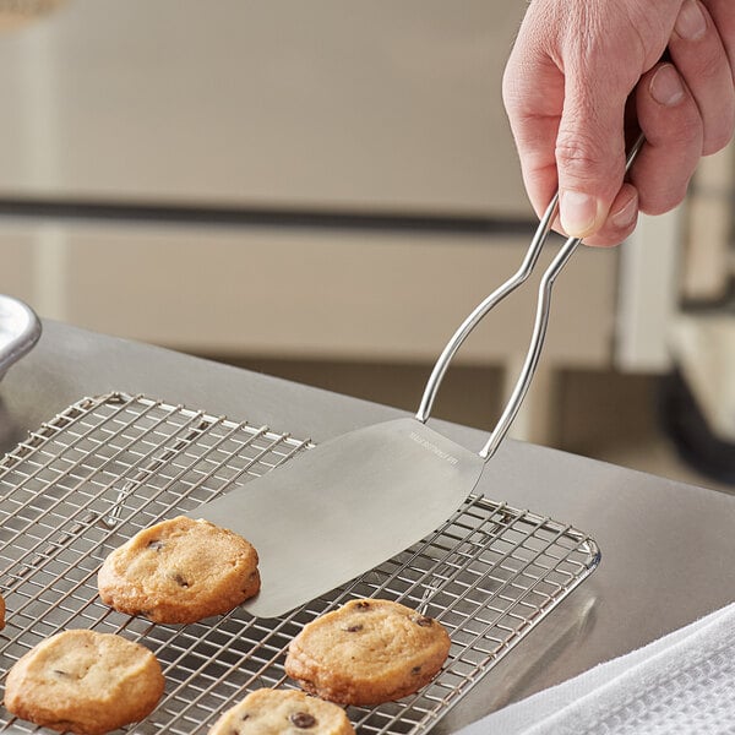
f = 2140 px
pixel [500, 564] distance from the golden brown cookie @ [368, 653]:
77 mm
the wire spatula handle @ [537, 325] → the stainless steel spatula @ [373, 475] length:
81 mm
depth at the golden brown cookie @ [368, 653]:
684 mm
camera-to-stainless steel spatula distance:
764 mm
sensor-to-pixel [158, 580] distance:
708 mm
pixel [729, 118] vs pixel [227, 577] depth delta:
166 mm
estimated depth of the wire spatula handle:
773 mm
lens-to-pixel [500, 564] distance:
742 mm
